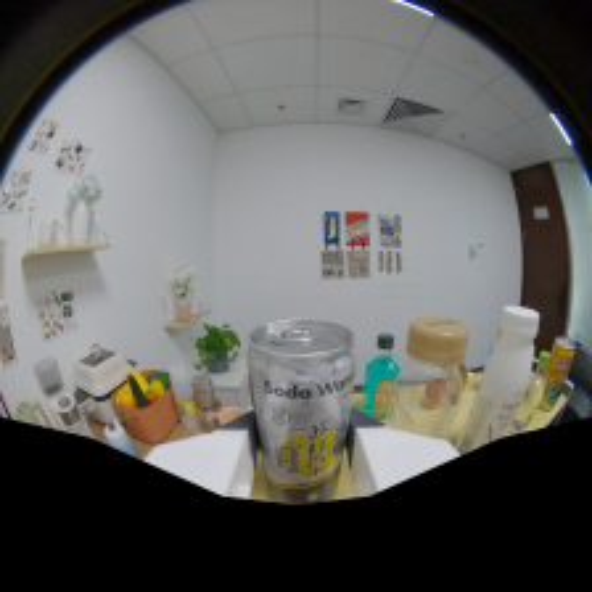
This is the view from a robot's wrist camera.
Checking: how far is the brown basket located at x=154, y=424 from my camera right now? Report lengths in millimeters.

481 mm

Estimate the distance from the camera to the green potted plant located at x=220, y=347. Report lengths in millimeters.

1262 mm

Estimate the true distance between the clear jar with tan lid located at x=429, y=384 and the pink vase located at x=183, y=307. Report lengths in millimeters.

1352 mm

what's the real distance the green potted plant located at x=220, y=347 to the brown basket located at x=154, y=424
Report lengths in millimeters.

785 mm

